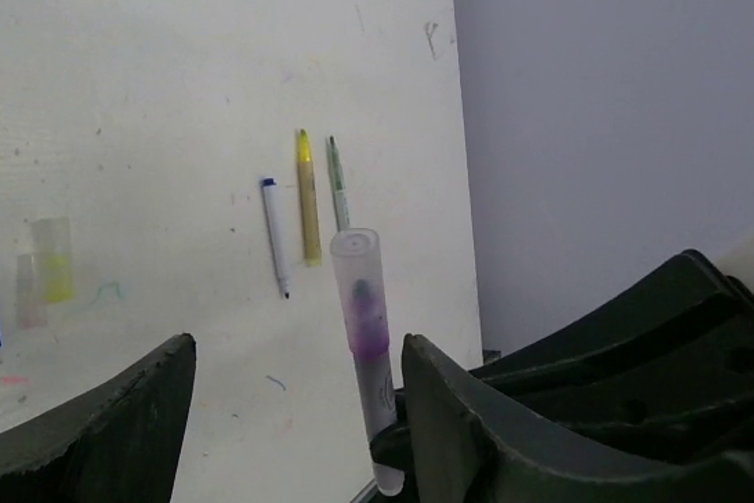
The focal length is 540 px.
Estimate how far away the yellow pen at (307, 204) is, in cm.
41.3
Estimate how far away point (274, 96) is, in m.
0.394
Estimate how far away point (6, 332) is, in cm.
23.4
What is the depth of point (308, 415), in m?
0.418
